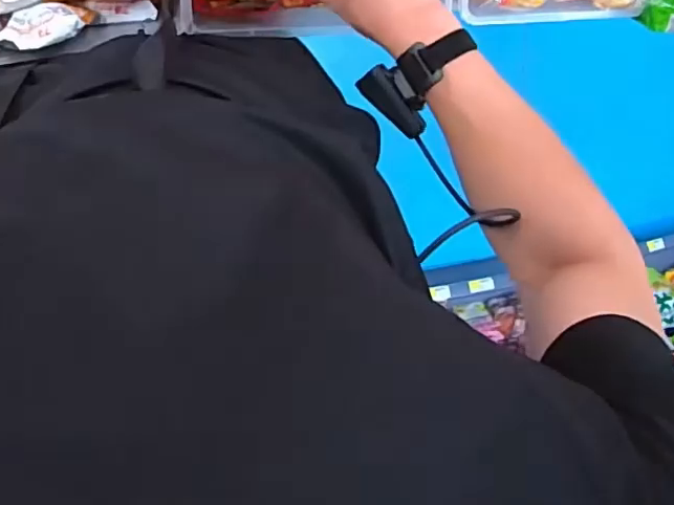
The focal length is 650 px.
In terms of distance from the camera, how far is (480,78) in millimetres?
490

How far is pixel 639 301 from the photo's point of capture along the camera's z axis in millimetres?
404

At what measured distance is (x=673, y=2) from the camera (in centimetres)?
71.5

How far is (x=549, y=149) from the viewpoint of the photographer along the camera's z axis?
17.74 inches

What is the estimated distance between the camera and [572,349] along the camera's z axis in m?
0.374
